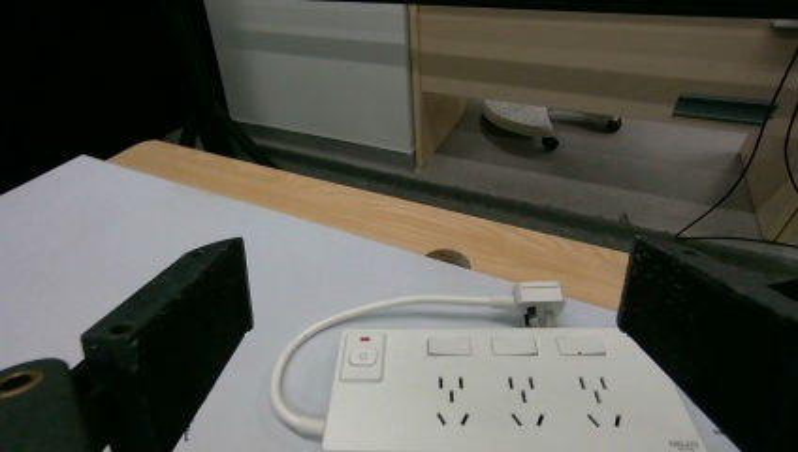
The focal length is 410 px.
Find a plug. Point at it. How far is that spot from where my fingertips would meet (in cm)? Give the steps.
Where the fingertips would meet: at (430, 249), depth ≈ 11.2 cm
Plug: at (539, 296), depth ≈ 30.0 cm
Ahead = object depth − fingertip depth = 30.0 − 11.2 = 18.8 cm
Right of the fingertips ≈ 9.4 cm
Down from the fingertips ≈ 4.6 cm
Distance = √(ahead² + right² + down²) = √(18.8² + 9.4² + 4.6²) = 21.5 cm
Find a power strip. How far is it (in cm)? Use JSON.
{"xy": [541, 388], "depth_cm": 25.4}
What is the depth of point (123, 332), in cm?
6.1
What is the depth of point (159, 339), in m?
0.064
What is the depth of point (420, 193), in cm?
157.5
